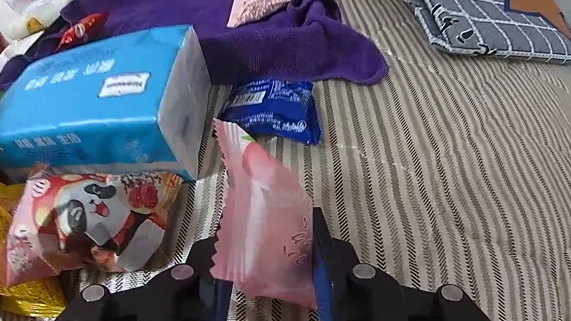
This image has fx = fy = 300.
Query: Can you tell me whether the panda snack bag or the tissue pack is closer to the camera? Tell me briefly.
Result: Going with the panda snack bag.
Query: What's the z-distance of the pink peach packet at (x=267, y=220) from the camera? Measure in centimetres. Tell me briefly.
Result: Looks like 8.8 centimetres.
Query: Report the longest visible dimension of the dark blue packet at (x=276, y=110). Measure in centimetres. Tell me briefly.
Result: Estimated 5.9 centimetres.
